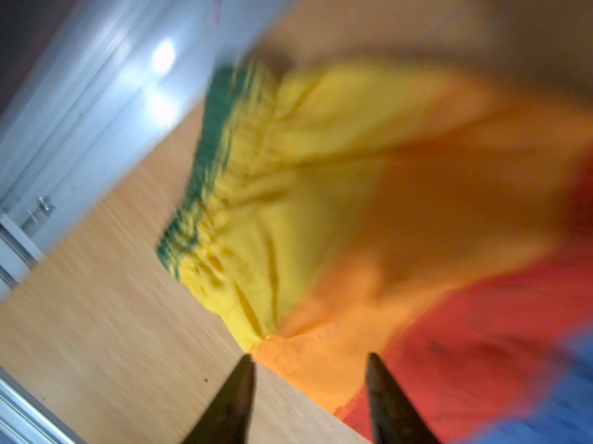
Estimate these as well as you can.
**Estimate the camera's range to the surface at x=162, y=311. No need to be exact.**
15 cm

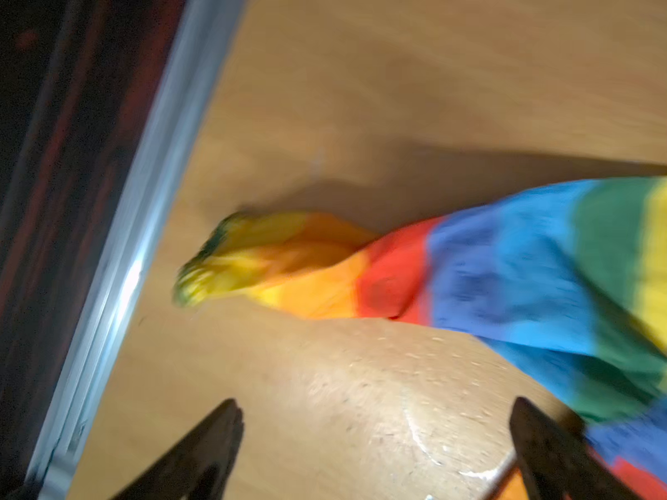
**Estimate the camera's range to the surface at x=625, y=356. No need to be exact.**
17 cm

